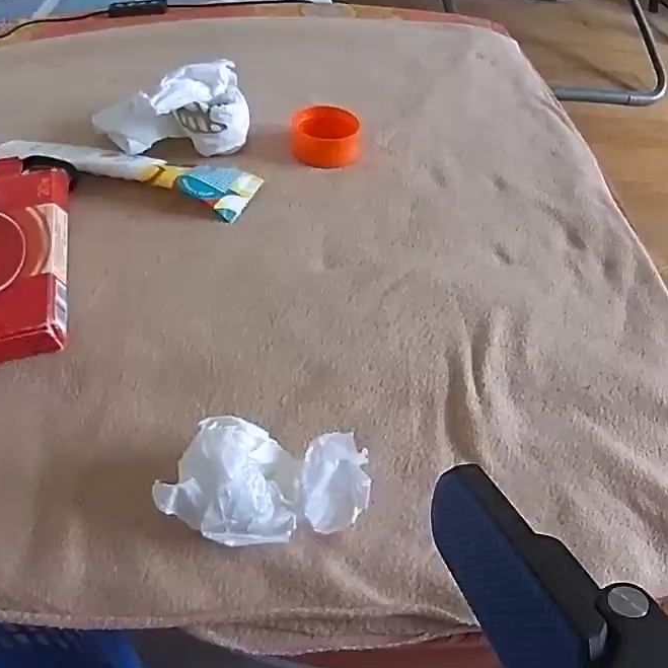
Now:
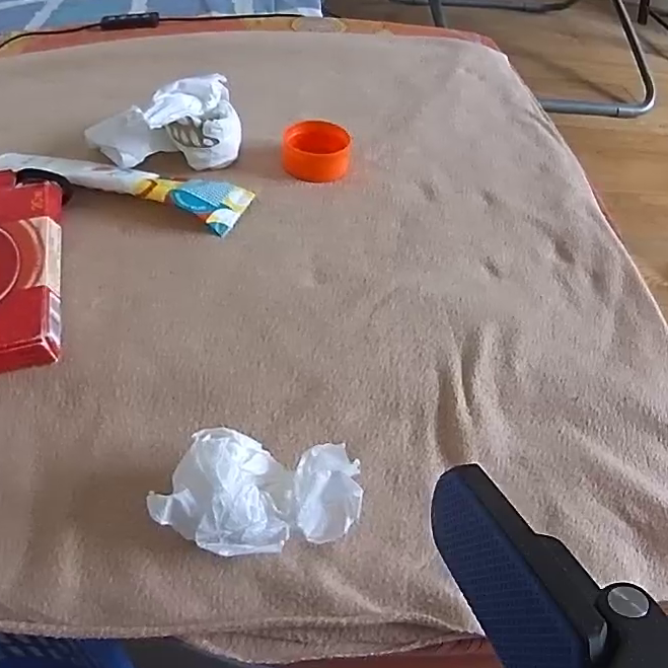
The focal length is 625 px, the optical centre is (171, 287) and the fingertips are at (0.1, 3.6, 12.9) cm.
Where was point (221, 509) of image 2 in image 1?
[227, 498]
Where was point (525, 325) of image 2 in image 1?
[536, 312]
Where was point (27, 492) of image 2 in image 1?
[32, 478]
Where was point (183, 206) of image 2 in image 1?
[191, 192]
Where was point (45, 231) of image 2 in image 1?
[51, 218]
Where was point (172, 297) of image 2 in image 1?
[180, 282]
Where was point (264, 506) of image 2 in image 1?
[270, 495]
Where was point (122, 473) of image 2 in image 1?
[128, 459]
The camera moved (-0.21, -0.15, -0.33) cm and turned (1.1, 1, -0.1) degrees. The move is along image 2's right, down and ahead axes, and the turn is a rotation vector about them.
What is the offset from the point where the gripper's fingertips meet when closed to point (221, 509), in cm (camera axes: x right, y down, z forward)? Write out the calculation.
Same point in image 1: (227, 498)
Lens distortion: small
With the camera's turn undone = (227, 498) rotated by (-1.1, -1, 0.1) degrees = (216, 511)
Shift in x = 216 − 221 = -5 px, too small to triangulate
Depth ≈ 21.4 cm
Right of the camera ≈ 1.8 cm
Down from the camera ≈ 7.9 cm
From the fingertips = (right, down, depth) − fingertips = (1.8, 7.9, 21.4) − (0.1, 3.6, 12.9) = (1.7, 4.3, 8.5) cm
If I closed now, would that point be between the fingertips? no
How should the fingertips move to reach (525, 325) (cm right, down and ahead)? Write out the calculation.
Same point in image 1: (536, 312)
Lens distortion: too large to triangulate
Depth ≈ 29.1 cm
Right of the camera ≈ 18.7 cm
Down from the camera ≈ 2.0 cm
From the fingertips = (right, down, depth) − fingertips = (18.7, 2.0, 29.1) − (0.1, 3.6, 12.9) = (18.6, -1.6, 16.2) cm
If I closed now, would that point be between the fingertips? no
